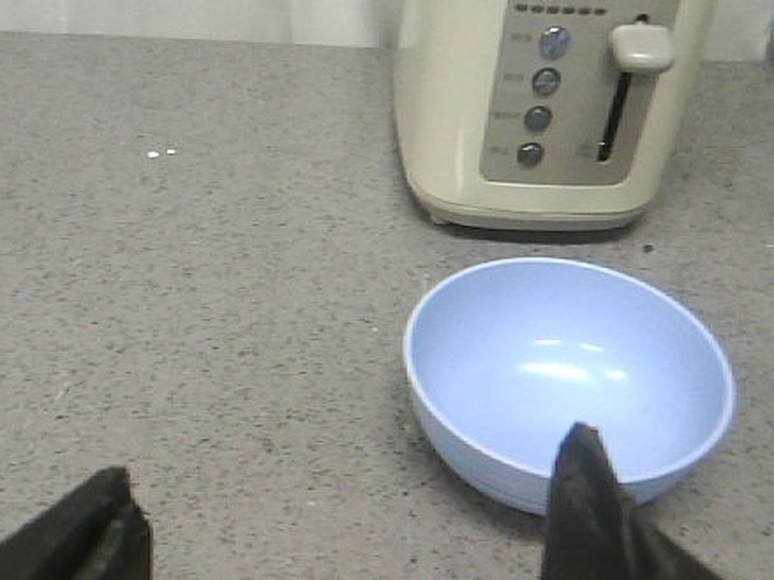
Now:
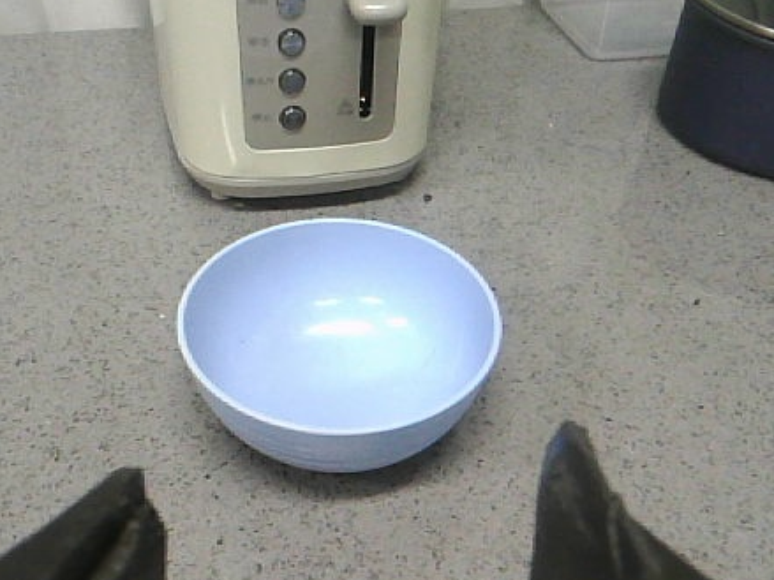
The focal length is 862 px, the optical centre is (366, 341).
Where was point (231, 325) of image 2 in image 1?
[447, 350]
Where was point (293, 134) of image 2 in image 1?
[527, 170]
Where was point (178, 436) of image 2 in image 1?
[381, 449]
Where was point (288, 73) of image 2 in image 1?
[536, 110]
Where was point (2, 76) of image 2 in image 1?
[247, 81]
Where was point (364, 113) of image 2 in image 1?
[601, 157]
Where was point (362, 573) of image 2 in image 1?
out of view
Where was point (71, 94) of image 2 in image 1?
[307, 105]
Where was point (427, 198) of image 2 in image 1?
[647, 248]
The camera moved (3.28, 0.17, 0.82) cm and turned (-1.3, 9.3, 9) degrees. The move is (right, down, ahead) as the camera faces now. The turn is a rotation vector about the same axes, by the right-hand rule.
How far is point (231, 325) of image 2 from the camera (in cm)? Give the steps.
Match in image 1: (447, 350)
Lens distortion: small
Corrected for the turn = (447, 350) rotated by (1.3, -9.3, -9) degrees = (306, 329)
Disparity in x = 306 - 231 = 75 px
Pixels from centre = 306 - 366 = -60 px
Depth = (focal length * move right - pixels from centre * move ahead) / disparity = (862 * 3.28 - (-60) * 0.82) / 75 = (2827.36 - (-49.2)) / 75 = 2876.56 / 75 = 38.4 cm
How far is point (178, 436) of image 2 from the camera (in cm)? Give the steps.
Match in image 1: (381, 449)
Lens distortion: small
Corrected for the turn = (381, 449) rotated by (1.3, -9.3, -9) degrees = (256, 437)
Disparity in x = 256 - 178 = 78 px
Pixels from centre = 256 - 366 = -110 px
Depth = (focal length * move right - pixels from centre * move ahead) / disparity = (862 * 3.28 - (-110) * 0.82) / 78 = (2827.36 - (-90.2)) / 78 = 2917.56 / 78 = 37.4 cm
